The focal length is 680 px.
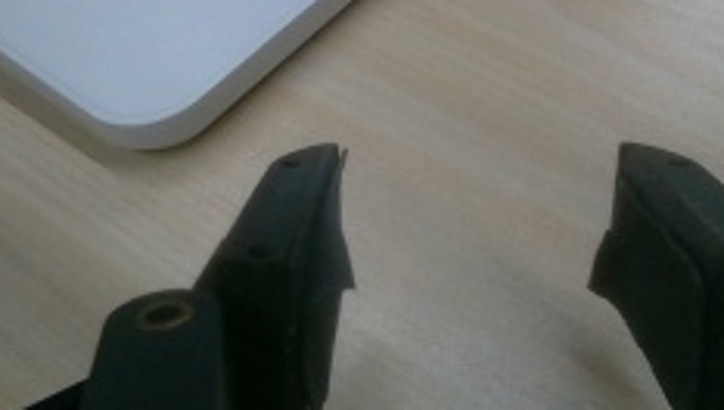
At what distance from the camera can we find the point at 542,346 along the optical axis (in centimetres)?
12.0

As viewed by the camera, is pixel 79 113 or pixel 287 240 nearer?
pixel 287 240

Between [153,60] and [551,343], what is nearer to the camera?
[551,343]

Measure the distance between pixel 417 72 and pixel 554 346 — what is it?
7.3 centimetres

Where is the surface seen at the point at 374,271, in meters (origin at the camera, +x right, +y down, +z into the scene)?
(0.003, 0.013, 0.133)

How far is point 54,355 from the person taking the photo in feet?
0.431

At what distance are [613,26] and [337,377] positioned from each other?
4.21 inches

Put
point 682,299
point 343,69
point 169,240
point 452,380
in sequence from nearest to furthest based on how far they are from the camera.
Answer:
1. point 682,299
2. point 452,380
3. point 169,240
4. point 343,69

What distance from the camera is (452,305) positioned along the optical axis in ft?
0.415

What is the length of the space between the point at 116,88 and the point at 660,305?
0.120 m

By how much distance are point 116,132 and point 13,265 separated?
33 millimetres

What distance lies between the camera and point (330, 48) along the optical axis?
16.8 centimetres

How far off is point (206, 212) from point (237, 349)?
0.076 m

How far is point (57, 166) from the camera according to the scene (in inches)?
6.18

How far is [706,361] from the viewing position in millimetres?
70

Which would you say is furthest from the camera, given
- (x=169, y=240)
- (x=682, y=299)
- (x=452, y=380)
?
(x=169, y=240)

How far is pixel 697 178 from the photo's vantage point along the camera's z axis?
8.1 centimetres

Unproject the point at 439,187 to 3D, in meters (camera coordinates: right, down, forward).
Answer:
(0.017, -0.004, 0.141)

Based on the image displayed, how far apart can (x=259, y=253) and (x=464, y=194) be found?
0.245 ft

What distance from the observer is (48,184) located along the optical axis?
0.154 meters

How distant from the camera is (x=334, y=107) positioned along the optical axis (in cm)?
15.7

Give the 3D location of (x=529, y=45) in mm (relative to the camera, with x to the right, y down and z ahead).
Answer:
(41, -39, 160)

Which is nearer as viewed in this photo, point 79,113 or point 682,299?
point 682,299
